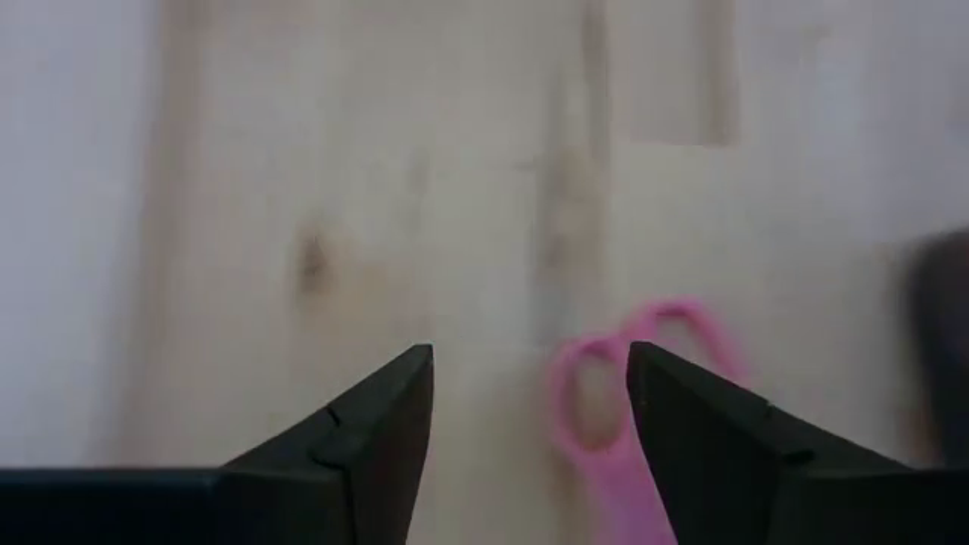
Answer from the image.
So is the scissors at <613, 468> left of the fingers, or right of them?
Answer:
right
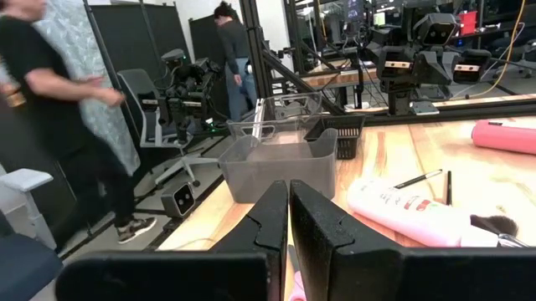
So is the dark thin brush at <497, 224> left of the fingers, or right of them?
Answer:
right
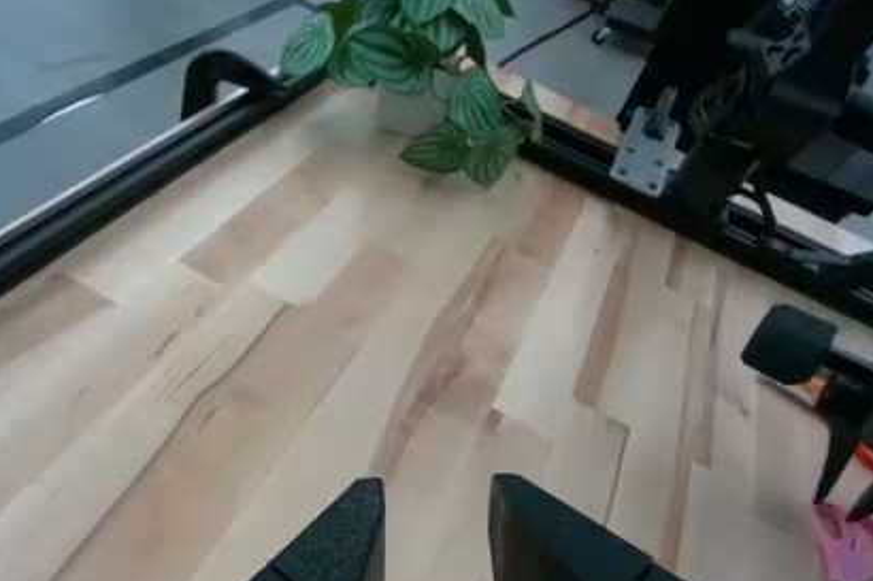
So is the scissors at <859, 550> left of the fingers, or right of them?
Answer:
right
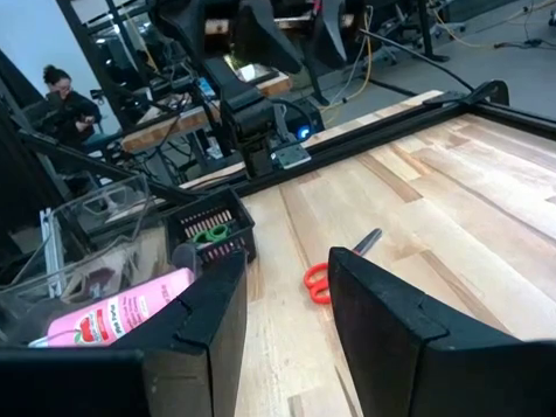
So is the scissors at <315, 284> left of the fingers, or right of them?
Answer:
right
